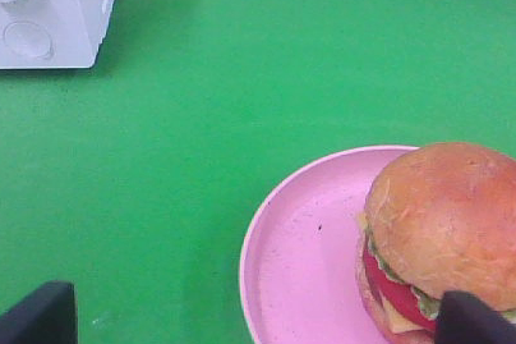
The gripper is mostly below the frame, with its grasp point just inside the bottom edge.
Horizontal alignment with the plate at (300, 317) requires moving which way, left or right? Right.
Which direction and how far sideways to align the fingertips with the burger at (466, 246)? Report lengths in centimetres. Right by 9.7 centimeters.
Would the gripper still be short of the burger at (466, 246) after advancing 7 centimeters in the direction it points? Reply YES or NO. YES.
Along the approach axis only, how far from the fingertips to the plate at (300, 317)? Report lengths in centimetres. Approx. 22.6 centimeters.
